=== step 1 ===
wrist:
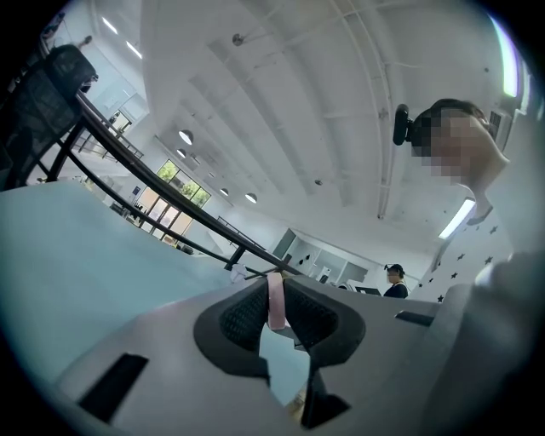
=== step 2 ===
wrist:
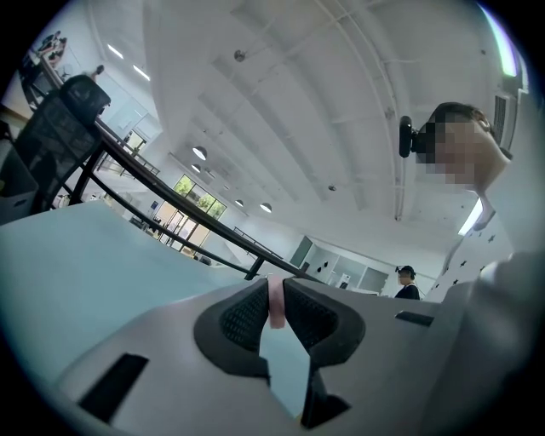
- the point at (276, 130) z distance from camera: 10 ft
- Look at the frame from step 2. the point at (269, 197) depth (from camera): 23 ft
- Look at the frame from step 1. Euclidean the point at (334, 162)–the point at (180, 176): 24 ft
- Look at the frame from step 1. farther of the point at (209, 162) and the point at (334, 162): the point at (209, 162)
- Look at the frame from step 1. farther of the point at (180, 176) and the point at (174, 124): the point at (180, 176)
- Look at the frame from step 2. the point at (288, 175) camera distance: 16 ft
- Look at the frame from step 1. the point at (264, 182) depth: 20 ft
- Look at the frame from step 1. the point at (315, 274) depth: 17 ft
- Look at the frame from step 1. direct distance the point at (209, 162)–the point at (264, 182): 10 ft
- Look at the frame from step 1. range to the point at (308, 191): 16 ft
